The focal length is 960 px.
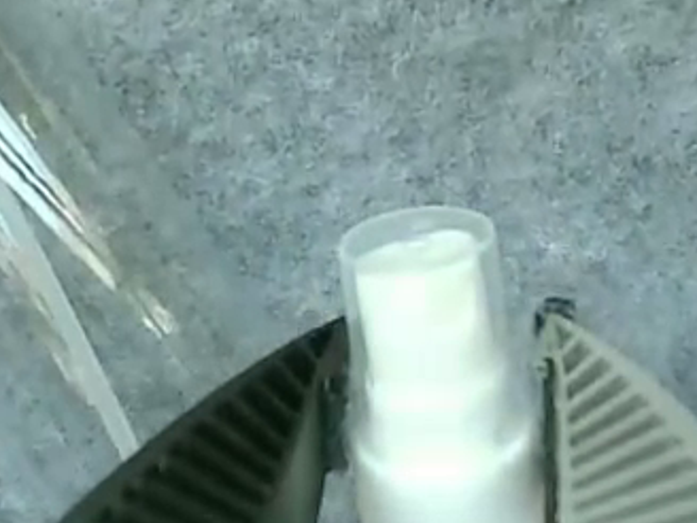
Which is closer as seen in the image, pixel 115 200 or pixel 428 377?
pixel 428 377

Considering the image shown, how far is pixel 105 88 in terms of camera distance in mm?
160

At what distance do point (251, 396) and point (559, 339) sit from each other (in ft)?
0.138

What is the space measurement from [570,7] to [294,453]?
82 mm

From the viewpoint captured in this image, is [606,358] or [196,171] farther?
[196,171]

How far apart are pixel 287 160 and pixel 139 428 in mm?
57

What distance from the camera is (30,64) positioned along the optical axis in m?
0.161

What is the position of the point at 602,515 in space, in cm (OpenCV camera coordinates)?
(2.5, 2.5, 9.5)

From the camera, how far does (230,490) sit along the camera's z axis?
0.340 ft

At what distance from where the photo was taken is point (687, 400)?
16.2cm

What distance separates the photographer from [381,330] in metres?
0.120

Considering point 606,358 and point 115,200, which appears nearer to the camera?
point 606,358

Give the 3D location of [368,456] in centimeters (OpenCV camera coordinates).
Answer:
(0.3, 2.5, 12.3)

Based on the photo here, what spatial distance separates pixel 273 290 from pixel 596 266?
55mm

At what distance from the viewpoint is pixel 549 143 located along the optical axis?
0.153 m

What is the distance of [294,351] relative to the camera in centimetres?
13.0

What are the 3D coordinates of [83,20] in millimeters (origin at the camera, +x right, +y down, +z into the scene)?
(-43, -40, 158)

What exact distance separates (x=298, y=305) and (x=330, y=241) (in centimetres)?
1.3

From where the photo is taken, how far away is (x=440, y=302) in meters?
0.118

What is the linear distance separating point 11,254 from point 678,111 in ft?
0.378

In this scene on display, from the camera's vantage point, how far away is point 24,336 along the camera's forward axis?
0.174 metres
